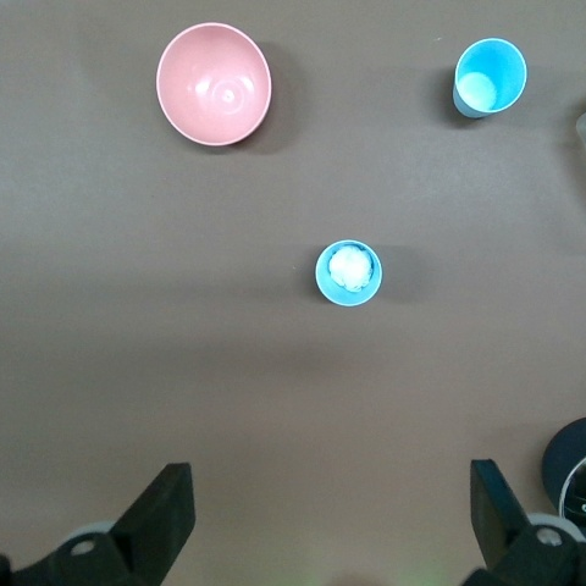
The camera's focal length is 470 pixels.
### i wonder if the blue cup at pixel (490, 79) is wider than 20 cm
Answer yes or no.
No

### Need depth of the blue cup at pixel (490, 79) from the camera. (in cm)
The camera is 57.1 cm from the blue cup at pixel (490, 79).

